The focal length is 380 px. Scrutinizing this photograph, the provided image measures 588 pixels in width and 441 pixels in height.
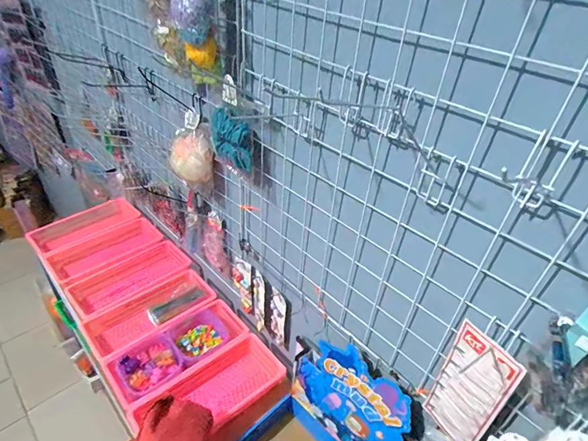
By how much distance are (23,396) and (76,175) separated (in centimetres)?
100.0

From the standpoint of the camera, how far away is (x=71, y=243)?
1.120m

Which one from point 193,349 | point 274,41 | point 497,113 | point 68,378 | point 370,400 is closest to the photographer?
point 497,113

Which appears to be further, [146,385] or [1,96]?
[1,96]

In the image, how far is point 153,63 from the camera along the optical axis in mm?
829

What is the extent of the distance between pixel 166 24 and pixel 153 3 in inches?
1.50

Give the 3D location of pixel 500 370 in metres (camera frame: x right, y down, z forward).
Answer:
(0.246, 0.178, 0.454)

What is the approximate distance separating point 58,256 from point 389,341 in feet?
3.112

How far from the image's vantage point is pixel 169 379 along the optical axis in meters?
0.791

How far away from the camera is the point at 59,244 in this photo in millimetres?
1159

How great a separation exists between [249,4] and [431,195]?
38.8 cm

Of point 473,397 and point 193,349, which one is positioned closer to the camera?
point 473,397

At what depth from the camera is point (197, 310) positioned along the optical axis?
950mm

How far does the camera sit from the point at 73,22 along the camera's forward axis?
117.1cm

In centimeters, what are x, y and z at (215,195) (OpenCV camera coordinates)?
(-17.7, -5.5, 86.0)

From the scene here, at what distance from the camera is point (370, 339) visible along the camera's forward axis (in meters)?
0.655

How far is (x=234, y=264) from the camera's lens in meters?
0.895

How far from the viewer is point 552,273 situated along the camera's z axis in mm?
394

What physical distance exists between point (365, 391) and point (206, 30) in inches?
25.16

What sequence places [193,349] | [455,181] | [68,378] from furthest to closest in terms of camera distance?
1. [68,378]
2. [193,349]
3. [455,181]

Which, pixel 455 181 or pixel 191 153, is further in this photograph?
pixel 191 153

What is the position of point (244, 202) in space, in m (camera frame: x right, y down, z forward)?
(-0.104, -0.037, 0.796)

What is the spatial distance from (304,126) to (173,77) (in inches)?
15.34
